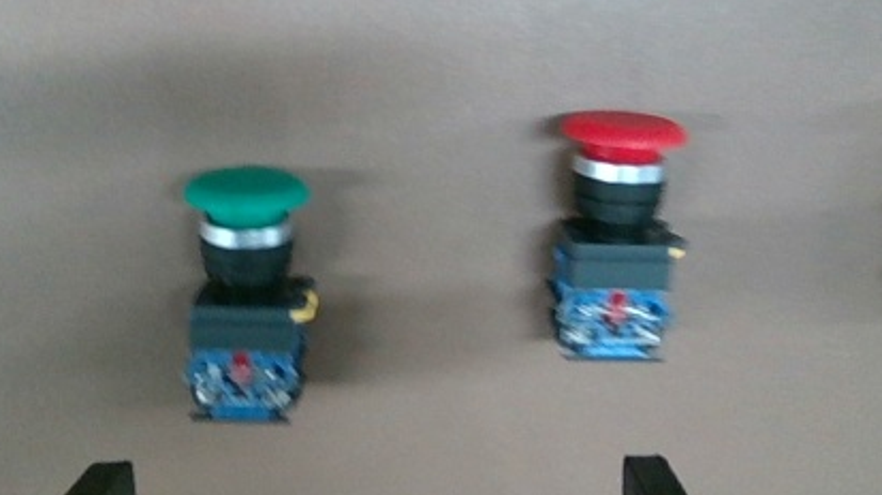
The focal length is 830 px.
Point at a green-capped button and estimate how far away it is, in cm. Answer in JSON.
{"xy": [250, 195], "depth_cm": 24.9}
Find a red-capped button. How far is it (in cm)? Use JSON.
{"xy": [622, 137], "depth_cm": 24.6}
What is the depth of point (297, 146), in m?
0.275
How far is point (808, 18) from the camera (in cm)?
27.3
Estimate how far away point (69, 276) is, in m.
0.281
